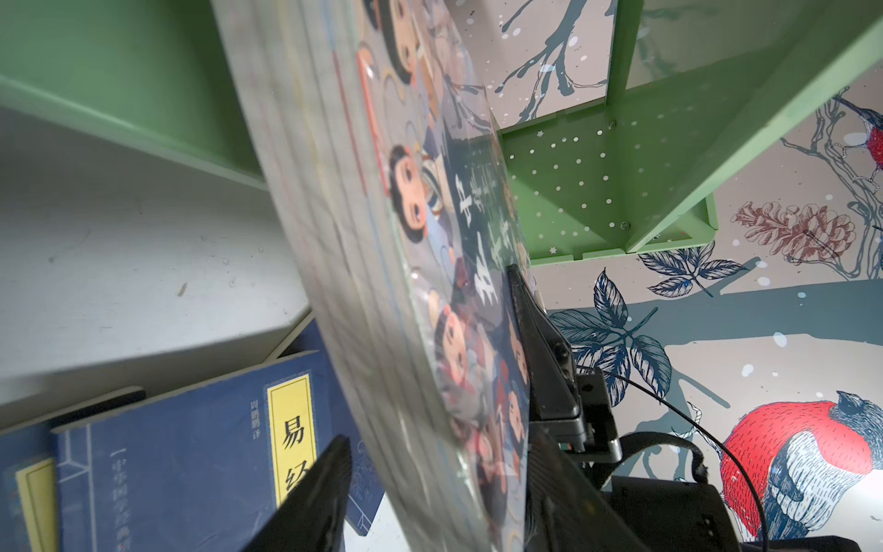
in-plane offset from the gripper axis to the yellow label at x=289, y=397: Left: 9.7 centimetres / down: 7.5 centimetres.
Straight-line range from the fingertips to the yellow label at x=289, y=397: 15.1 centimetres.
